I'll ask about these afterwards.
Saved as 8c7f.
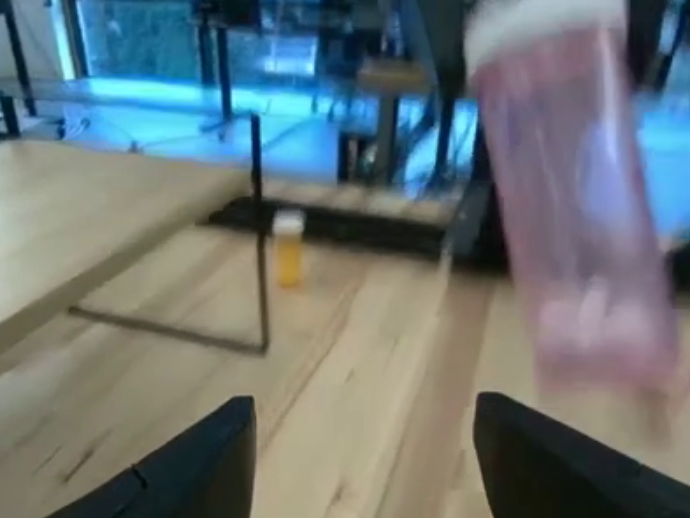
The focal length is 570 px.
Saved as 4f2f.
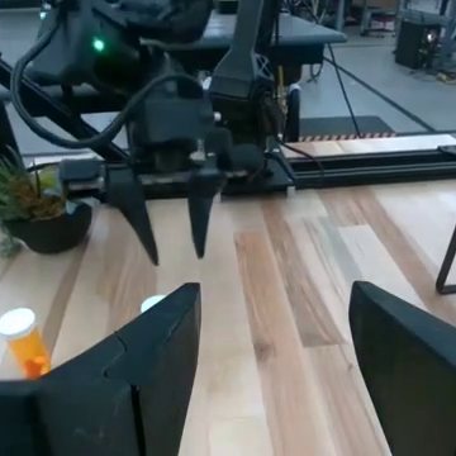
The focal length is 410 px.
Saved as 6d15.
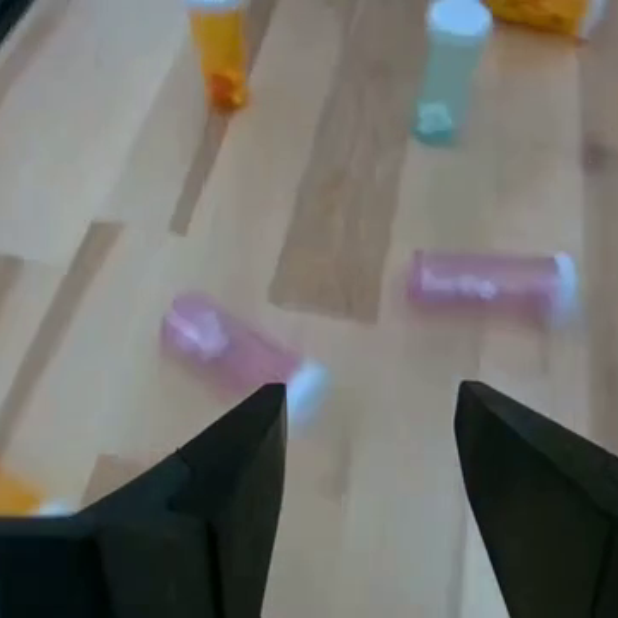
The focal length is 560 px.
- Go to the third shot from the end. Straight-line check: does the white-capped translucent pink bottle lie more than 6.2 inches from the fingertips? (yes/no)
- No.
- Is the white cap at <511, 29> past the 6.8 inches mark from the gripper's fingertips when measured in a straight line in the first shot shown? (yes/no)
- No.
